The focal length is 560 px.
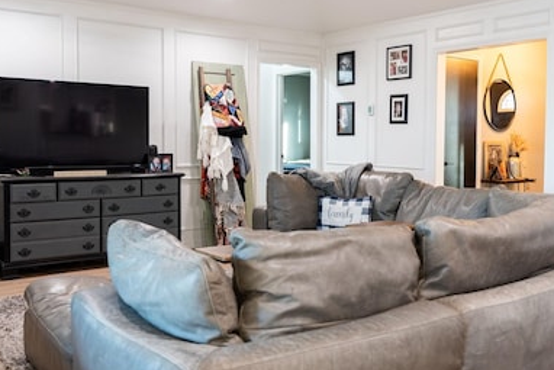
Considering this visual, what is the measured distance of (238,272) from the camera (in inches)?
70.8

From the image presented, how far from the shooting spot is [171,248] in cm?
180

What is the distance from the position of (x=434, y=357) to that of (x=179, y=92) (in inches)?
203

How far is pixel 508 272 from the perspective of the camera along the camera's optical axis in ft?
7.38

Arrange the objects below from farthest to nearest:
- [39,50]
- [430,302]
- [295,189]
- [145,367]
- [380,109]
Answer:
[380,109] → [39,50] → [295,189] → [430,302] → [145,367]

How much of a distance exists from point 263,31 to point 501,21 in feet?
9.53

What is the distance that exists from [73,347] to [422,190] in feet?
9.62

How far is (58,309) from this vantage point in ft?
8.72

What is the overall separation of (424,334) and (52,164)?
14.9 feet

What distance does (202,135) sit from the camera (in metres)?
6.22

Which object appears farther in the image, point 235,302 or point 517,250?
point 517,250

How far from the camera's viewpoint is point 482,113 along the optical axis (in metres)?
6.98

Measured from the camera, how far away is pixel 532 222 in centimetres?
233

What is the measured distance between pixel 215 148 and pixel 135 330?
447cm

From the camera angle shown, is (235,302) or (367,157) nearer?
(235,302)

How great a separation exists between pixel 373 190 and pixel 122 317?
310 centimetres

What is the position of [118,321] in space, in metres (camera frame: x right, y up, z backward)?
(-0.50, -0.43, -1.86)

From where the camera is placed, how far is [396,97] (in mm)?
6567

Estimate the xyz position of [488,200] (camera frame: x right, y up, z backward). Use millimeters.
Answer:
(1375, -105, -3548)

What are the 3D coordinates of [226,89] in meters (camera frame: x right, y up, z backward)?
(-0.56, 1.10, -6.48)

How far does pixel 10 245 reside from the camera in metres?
5.11

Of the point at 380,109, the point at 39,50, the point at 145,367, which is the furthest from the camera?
the point at 380,109
